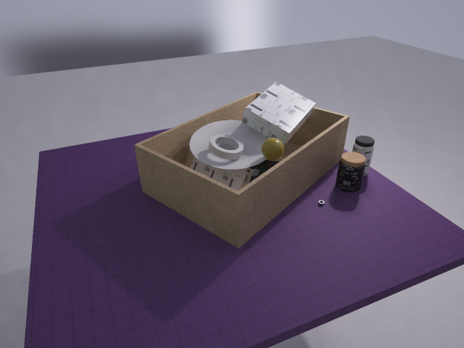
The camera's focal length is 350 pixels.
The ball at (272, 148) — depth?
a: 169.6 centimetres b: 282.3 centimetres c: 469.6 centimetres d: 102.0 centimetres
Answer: d
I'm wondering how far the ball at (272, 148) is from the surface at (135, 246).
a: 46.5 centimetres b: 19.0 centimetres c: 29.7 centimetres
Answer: a
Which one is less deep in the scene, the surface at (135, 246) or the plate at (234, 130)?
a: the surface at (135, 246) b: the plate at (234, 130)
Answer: a
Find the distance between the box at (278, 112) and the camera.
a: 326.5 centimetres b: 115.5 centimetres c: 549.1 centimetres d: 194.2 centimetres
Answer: b
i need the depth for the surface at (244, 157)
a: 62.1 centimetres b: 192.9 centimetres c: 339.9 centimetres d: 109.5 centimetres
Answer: d
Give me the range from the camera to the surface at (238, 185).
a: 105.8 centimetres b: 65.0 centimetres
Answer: a
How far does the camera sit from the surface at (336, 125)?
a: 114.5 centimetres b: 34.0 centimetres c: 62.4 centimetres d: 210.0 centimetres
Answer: a
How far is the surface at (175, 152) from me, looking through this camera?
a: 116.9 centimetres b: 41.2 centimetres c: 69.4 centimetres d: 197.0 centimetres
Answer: a
